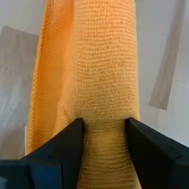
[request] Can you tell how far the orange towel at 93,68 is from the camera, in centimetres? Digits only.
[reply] 9.8
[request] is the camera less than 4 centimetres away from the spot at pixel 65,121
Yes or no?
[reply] no
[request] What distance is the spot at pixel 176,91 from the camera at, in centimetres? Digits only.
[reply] 12.6
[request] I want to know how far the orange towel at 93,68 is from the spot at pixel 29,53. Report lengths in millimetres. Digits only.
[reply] 47
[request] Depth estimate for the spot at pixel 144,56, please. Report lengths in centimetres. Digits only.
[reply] 12.5
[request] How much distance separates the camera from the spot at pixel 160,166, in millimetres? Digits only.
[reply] 65
